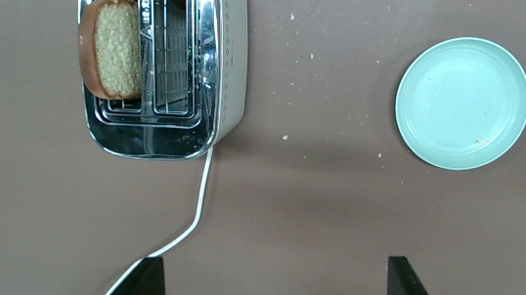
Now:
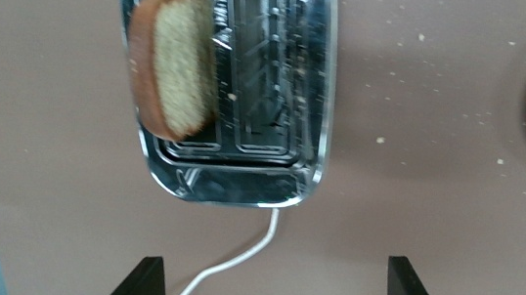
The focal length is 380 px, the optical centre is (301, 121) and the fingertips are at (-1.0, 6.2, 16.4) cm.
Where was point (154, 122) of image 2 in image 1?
[93, 81]
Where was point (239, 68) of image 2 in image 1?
[158, 55]
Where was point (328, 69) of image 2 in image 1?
[218, 55]
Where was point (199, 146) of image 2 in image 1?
[127, 110]
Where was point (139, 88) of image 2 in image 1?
[83, 55]
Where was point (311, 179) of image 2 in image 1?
[208, 135]
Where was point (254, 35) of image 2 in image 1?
[177, 42]
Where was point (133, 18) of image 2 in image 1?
[84, 11]
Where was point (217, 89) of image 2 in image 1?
[142, 69]
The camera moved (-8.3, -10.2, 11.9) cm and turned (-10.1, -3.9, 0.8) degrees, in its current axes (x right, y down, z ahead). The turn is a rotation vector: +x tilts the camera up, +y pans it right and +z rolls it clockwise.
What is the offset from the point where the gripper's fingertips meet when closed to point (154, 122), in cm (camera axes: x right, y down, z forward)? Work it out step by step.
In image 1: (93, 81)
Lens distortion: small
With the camera's turn undone = (93, 81) rotated by (10.1, 3.9, -0.8) degrees = (118, 17)
Shift in y = 17 - 122 = -105 px
Pixels from centre = 17 - 121 = -104 px
Depth = (focal length * move down - pixels from centre * move ahead) / shift = (380 * (-10.2) - (-104) * 11.9) / (-105) = (-3876 - (-1237.6)) / (-105) = -2638.4 / (-105) = 25.1 cm
Right of the camera = (x - centre x) * depth / focal length = (154 - 301) * 25.1 / 380 = -9.7 cm
Down from the camera = (y - centre y) * depth / focal length = (122 - 121) * 25.1 / 380 = 0.1 cm
Offset = (right, down, depth) - fingertips = (-9.7, 0.1, 25.1) - (-1.0, 6.2, 16.4) = (-8.7, -6.1, 8.7) cm
Between the fingers? no
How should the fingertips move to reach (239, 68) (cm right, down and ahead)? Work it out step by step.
In image 1: (158, 55)
Lens distortion: small
With the camera's turn undone = (158, 55) rotated by (10.1, 3.9, -0.8) degrees = (180, -13)
Shift in y = -13 - 68 = -81 px
Pixels from centre = -13 - 121 = -134 px
Depth = (focal length * move down - pixels from centre * move ahead) / shift = (380 * (-10.2) - (-134) * 11.9) / (-81) = (-3876 - (-1594.6)) / (-81) = -2281.4 / (-81) = 28.2 cm
Right of the camera = (x - centre x) * depth / focal length = (239 - 301) * 28.2 / 380 = -4.6 cm
Down from the camera = (y - centre y) * depth / focal length = (68 - 121) * 28.2 / 380 = -3.9 cm
Offset = (right, down, depth) - fingertips = (-4.6, -3.9, 28.2) - (-1.0, 6.2, 16.4) = (-3.6, -10.1, 11.8) cm
Between the fingers? no
